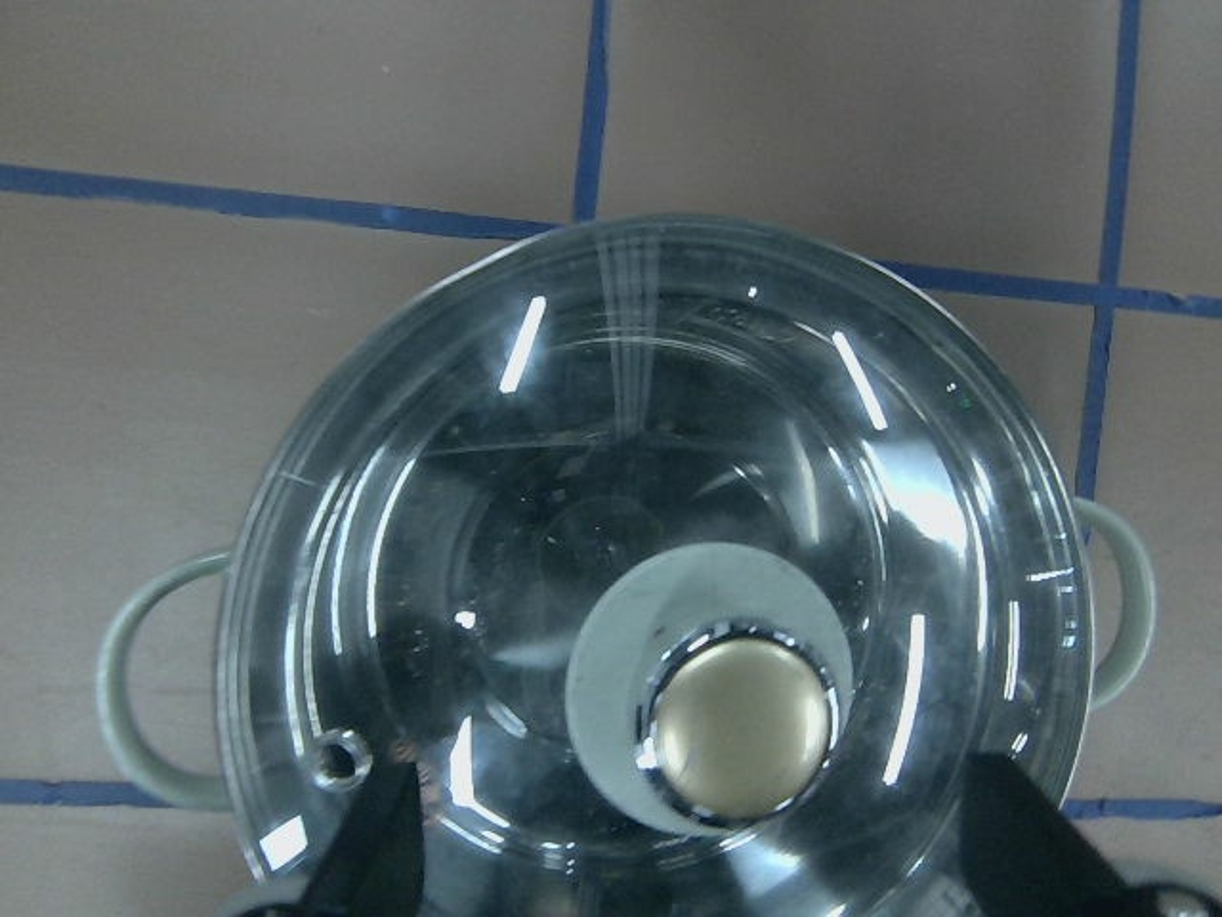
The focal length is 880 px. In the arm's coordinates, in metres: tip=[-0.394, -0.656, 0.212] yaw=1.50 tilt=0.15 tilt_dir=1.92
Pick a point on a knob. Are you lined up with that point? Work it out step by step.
Knob: at (743, 717)
Spot straight below the gripper: (660, 733)
Gap right in the picture: about 0.018 m
Gap up in the picture: about 0.002 m
Picture right, in the arm's axes = (cos(yaw), sin(yaw)) = (cos(1.50), sin(1.50)) = (0.071, 0.997)
Picture up, in the arm's axes = (-sin(yaw), cos(yaw)) = (-0.997, 0.071)
Move = gap right * picture right + gap up * picture up = 0.018 * (0.071, 0.997) + 0.002 * (-0.997, 0.071) = (-0.001, 0.018) m
Target = tip + move = (-0.394, -0.656) + (-0.001, 0.018) = (-0.395, -0.638) m
Distance to move = sqrt((-0.001)^2 + 0.018^2) = 0.018 m
Lined up (within 0.02 m)? 0.018 < 0.02, so yes
